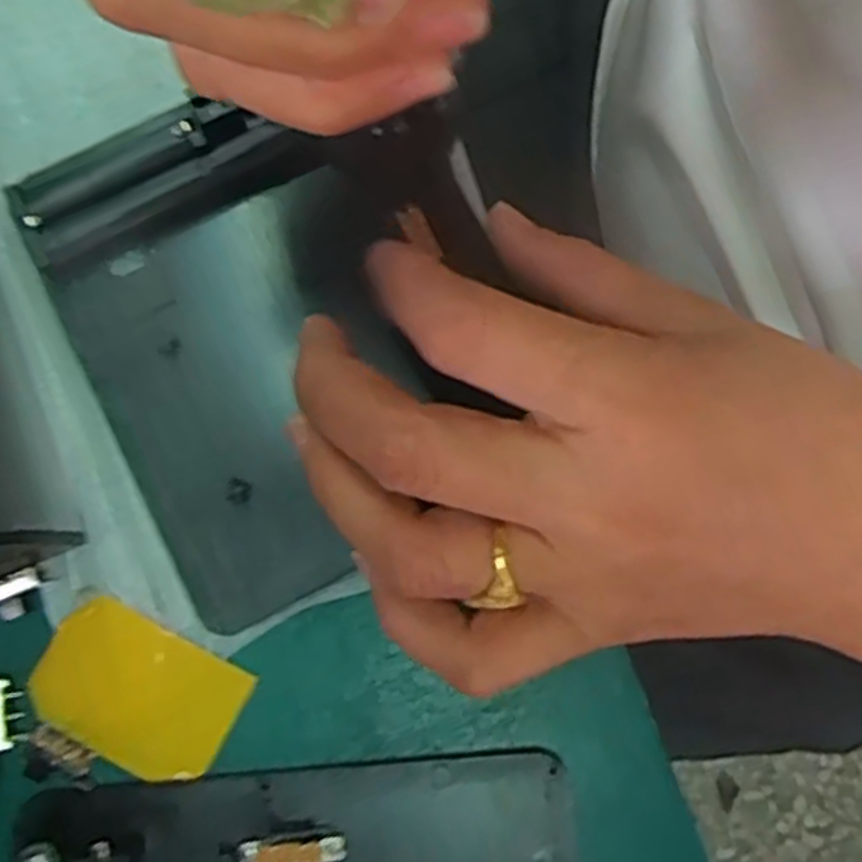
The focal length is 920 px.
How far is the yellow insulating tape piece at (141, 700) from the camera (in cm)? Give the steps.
Opposite edges: (48, 645), (223, 744)
Physical size ≈ 4.9 cm
Apparent size = √((223 - 48)² + (744 - 645)²) = 201 px
Distance = focal length × physical size / apparent size = 920 × 4.9 / 201 = 22.4 cm
